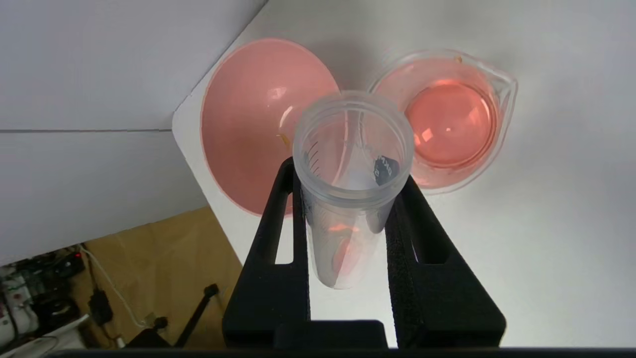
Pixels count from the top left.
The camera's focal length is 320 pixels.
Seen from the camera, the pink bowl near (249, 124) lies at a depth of 0.335 metres.
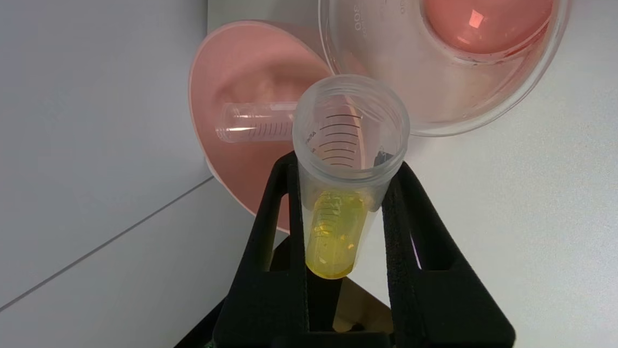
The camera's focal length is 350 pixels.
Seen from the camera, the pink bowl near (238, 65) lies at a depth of 0.263 metres.
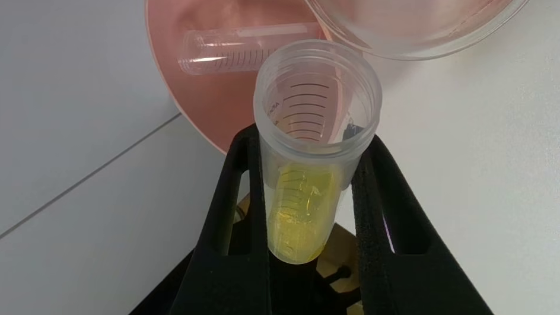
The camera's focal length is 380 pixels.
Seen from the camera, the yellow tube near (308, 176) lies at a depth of 0.107 metres.
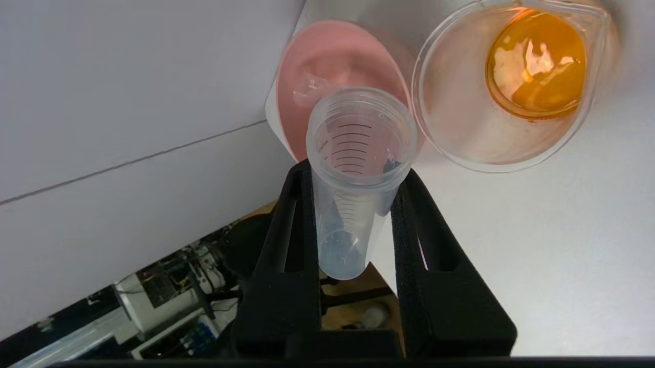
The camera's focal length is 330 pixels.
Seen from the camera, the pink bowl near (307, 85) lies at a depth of 0.320 metres.
